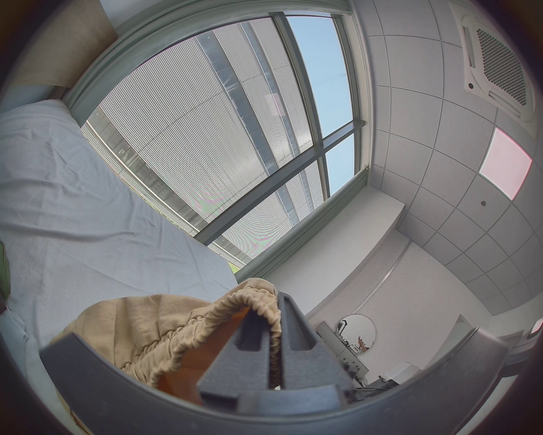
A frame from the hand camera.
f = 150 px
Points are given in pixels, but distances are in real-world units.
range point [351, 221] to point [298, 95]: 1.85 m
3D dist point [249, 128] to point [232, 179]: 0.48 m
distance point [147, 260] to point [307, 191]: 1.76 m
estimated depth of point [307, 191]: 1.85 m
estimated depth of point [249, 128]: 1.13 m
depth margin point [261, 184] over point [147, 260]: 0.95 m
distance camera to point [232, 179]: 1.30 m
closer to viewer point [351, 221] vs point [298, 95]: point [298, 95]
